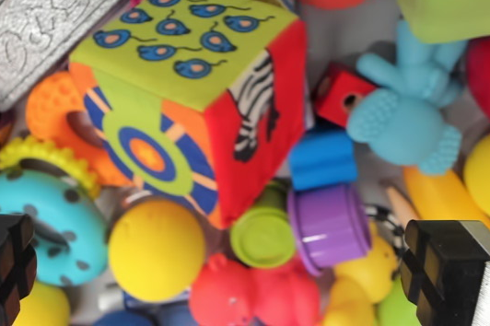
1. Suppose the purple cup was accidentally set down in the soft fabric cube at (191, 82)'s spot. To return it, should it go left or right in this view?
right
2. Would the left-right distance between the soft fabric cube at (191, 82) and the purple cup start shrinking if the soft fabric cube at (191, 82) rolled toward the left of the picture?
no
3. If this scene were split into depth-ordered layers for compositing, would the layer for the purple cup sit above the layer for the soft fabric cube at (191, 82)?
no
